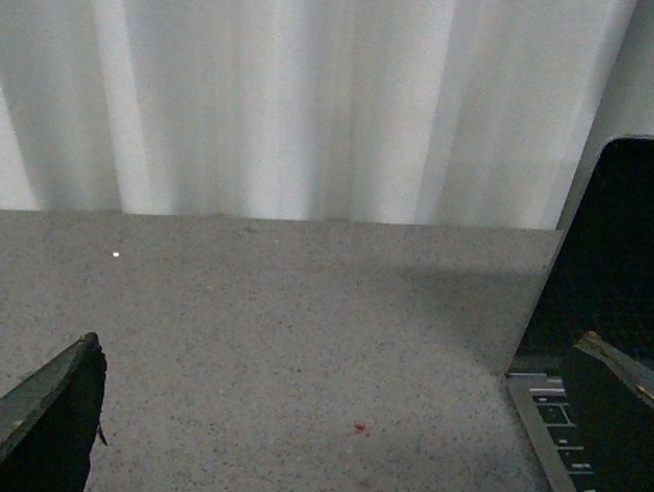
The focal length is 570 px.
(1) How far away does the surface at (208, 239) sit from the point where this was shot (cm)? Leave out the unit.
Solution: 59.7
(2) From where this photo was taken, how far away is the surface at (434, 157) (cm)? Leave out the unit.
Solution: 60.7
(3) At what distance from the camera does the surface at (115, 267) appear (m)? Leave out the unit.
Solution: 0.538
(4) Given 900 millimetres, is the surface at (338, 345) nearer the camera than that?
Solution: Yes
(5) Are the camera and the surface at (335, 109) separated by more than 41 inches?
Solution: No
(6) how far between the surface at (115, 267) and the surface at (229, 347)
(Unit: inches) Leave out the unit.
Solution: 6.4
